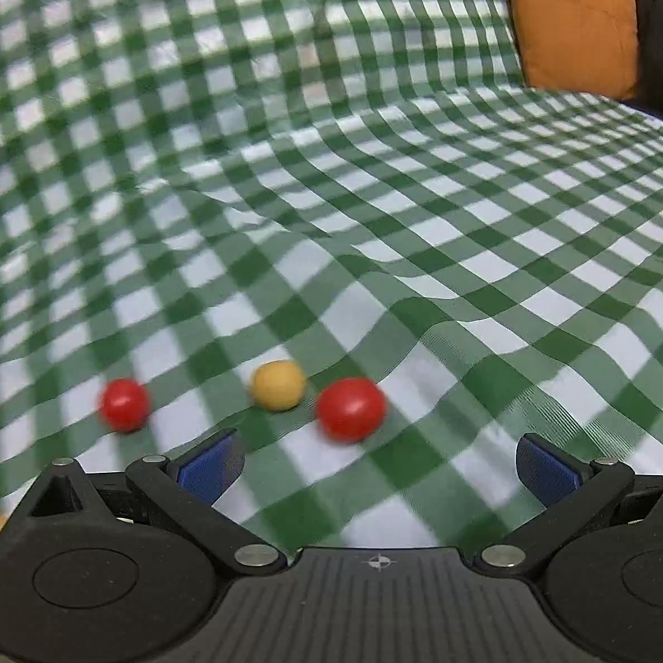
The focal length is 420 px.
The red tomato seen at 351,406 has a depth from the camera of 7 inches.
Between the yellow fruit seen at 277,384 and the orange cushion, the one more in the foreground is the yellow fruit.
